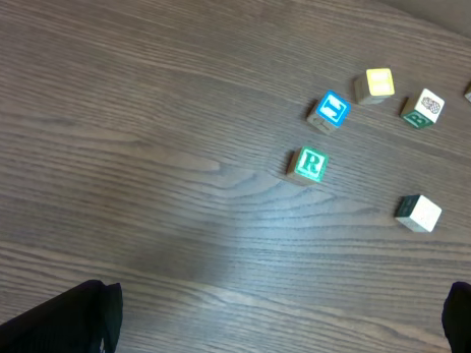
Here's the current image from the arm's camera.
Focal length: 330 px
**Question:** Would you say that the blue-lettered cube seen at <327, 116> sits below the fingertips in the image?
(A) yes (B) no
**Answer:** B

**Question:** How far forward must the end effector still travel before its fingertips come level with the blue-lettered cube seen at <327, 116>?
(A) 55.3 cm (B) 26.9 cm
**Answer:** B

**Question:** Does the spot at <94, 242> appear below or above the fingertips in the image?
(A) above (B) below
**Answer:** A

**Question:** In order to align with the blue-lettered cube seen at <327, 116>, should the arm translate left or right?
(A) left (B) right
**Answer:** B

